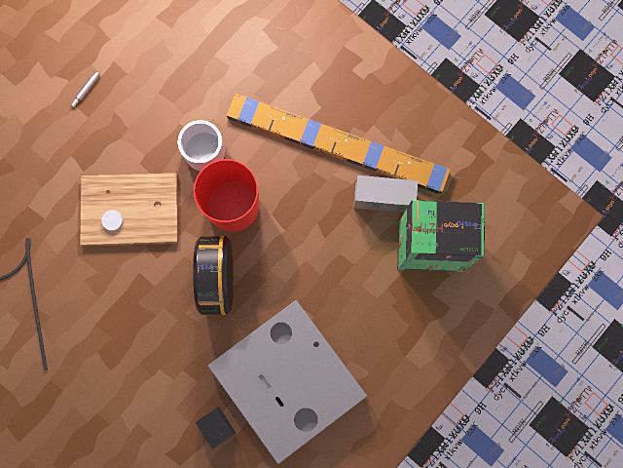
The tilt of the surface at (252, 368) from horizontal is 0°.
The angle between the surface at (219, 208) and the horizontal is 0°.
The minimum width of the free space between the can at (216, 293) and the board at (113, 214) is 1.2 inches.
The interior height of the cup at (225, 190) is 3.2 inches.
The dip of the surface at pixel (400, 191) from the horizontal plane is 0°.
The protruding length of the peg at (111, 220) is 0.3 inches.
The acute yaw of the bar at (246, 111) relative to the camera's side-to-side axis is 20°.
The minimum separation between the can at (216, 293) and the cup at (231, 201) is 0.4 inches.
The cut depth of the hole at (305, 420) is 0.5 inches.
